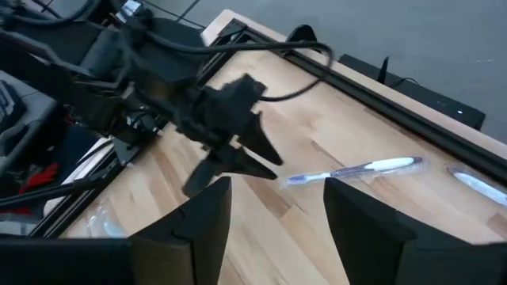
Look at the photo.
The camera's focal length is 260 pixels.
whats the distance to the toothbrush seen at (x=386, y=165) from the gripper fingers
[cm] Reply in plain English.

Right now, the toothbrush seen at (x=386, y=165) is 30.2 centimeters from the gripper tips.

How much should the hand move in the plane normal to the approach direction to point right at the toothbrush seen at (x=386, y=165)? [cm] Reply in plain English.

To line the gripper up with the toothbrush seen at (x=386, y=165) in its own frame, it should move 17.4 centimeters to the right and 9.8 centimeters down.

